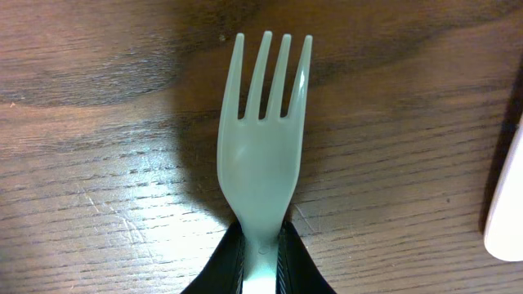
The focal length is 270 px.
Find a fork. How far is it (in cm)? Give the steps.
Location: (258, 142)
Endpoints: (217, 158), (299, 166)
Span in the image = sqrt((299 - 217)^2 + (166 - 158)^2) = 82 px
Real span: about 2.7 cm
Depth = focal length * real span / span in the image = 270 * 2.7 / 82 = 8.9 cm
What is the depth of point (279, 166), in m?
0.086
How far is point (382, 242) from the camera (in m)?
0.103
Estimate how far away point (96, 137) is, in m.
0.083
